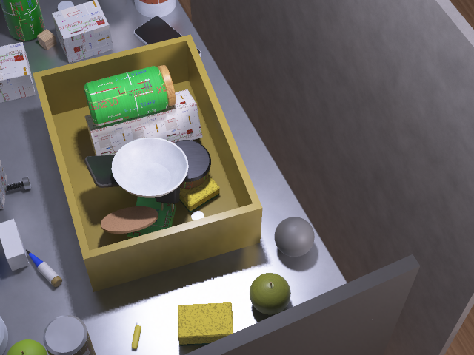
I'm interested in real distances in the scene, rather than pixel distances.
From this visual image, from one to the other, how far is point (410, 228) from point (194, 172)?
0.526 m

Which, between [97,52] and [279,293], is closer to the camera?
[279,293]

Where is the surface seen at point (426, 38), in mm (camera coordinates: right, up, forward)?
(317, 234, 1438)

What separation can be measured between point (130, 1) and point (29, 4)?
0.233 m

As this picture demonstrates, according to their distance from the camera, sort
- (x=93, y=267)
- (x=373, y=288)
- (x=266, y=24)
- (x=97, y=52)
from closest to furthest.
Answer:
1. (x=373, y=288)
2. (x=93, y=267)
3. (x=97, y=52)
4. (x=266, y=24)

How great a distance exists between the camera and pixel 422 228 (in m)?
1.727

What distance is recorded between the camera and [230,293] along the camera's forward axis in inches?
57.33

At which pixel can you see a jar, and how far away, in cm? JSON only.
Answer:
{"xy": [129, 95], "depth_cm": 148.9}

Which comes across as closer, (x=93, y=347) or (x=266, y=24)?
(x=93, y=347)

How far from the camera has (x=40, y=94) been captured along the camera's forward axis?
1532 mm

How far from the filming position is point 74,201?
1.412m

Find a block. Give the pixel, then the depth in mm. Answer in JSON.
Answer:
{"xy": [12, 245], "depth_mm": 1452}

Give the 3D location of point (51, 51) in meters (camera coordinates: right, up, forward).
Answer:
(-0.377, 0.256, 1.744)

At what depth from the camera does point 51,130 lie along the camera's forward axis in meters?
1.489

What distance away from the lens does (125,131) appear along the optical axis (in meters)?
1.539

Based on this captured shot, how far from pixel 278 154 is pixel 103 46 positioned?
2.751ft

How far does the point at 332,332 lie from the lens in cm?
124.4

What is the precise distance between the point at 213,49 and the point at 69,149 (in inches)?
44.84

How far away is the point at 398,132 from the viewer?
166.9 centimetres
